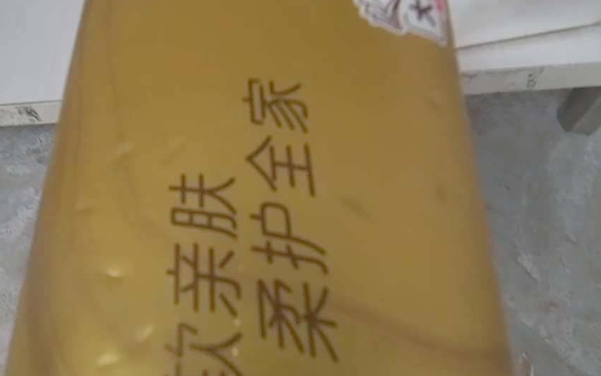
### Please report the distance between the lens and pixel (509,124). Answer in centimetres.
31.0 centimetres

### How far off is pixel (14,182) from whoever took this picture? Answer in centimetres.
29.0 centimetres

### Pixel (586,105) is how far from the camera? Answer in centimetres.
28.9 centimetres

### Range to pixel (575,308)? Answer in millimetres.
255 millimetres

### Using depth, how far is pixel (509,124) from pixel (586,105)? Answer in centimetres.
3.9 centimetres

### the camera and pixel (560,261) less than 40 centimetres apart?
yes

